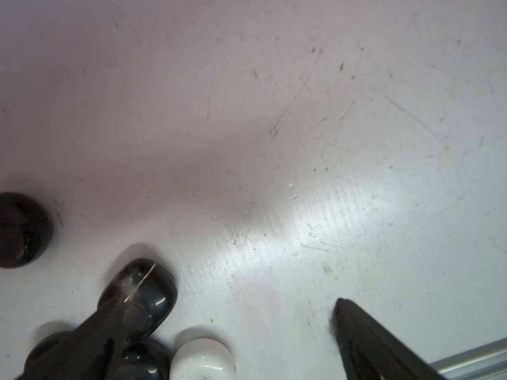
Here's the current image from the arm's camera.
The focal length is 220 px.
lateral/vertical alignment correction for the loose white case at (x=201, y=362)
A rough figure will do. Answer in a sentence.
For a straight-on approach to the loose white case at (x=201, y=362), shift the end effector 2 cm to the left and 8 cm down.
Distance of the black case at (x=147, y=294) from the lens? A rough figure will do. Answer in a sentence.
The black case at (x=147, y=294) is at a depth of 15 cm.
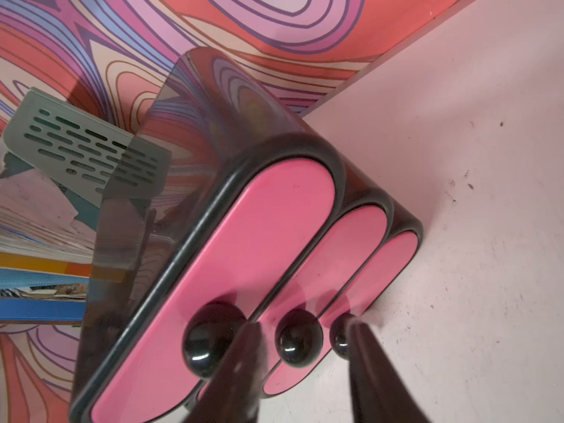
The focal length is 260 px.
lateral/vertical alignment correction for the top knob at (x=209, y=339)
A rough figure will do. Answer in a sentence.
For a straight-on approach to the top knob at (x=209, y=339), shift the end effector 5 cm to the left and 2 cm down.
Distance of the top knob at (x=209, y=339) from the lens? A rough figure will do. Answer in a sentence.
The top knob at (x=209, y=339) is at a depth of 11 cm.
